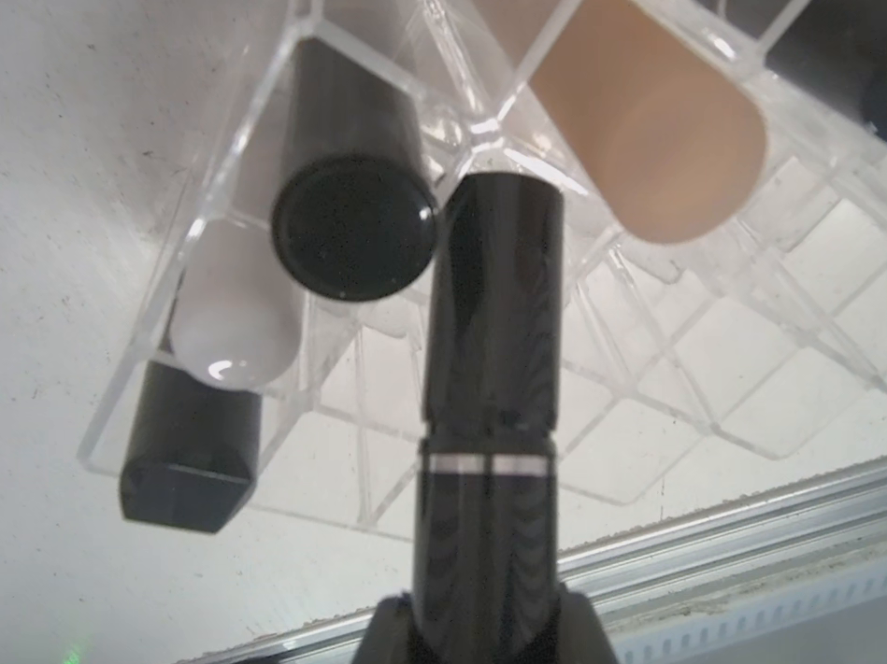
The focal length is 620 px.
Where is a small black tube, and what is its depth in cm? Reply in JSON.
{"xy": [193, 444], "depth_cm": 10.2}
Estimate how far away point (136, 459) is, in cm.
10.0
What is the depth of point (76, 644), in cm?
25.3
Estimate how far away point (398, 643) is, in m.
0.08
